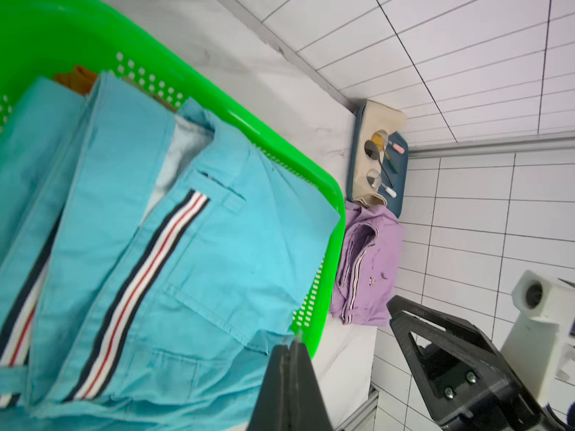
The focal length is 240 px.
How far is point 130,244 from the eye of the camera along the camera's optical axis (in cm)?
15.9

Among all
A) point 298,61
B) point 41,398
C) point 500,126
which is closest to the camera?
point 41,398

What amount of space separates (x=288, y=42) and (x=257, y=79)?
0.085m

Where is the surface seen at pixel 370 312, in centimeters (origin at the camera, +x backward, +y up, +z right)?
(-63.3, -23.4, 21.1)

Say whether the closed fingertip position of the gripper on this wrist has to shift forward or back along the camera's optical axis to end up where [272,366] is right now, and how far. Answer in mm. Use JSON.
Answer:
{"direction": "back", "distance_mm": 22}

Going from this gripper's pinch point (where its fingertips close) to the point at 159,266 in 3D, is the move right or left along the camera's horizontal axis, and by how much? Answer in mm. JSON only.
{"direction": "left", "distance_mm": 90}

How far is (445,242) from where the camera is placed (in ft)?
2.370

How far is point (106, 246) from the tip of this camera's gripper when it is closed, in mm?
128

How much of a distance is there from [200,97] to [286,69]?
23.4 cm

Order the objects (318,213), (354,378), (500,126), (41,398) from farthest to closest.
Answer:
(354,378), (500,126), (318,213), (41,398)

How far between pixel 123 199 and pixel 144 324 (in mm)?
89

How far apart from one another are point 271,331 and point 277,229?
0.116 meters

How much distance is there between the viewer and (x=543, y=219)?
1.955 ft

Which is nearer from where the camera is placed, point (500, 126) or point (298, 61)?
point (298, 61)

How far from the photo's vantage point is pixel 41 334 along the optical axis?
13.3 cm

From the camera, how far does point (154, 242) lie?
16.8 centimetres

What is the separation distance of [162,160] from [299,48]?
1.060 feet

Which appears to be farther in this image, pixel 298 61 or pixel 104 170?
pixel 298 61

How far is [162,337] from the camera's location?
0.187 meters

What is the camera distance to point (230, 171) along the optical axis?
192 mm

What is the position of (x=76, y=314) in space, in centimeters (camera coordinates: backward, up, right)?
(-14.5, -5.8, -13.2)

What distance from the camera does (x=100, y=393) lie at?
0.154 meters

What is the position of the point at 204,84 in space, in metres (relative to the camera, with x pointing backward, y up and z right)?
(-0.197, 0.102, -0.069)

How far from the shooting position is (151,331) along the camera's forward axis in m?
0.179

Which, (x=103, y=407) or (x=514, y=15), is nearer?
(x=103, y=407)

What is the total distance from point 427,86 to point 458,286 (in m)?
0.521

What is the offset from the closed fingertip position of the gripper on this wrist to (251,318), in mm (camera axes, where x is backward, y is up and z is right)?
(-154, -50, -34)
